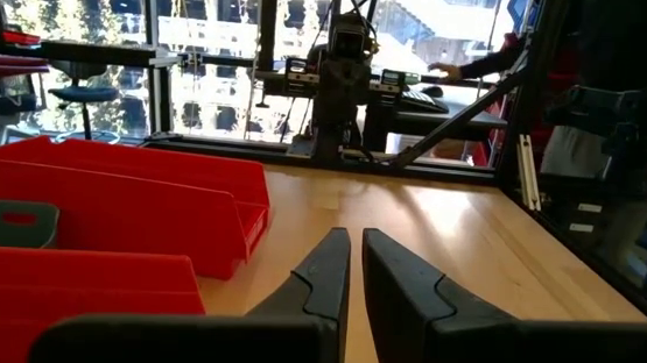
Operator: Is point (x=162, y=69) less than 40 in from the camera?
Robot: no
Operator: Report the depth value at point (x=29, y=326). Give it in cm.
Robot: 21.8 cm
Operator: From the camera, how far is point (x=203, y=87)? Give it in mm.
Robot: 3377 mm
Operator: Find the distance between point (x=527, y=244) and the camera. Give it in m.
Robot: 0.515 m
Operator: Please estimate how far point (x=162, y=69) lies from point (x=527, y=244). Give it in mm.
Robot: 2200 mm
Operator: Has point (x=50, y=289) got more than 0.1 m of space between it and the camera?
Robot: yes
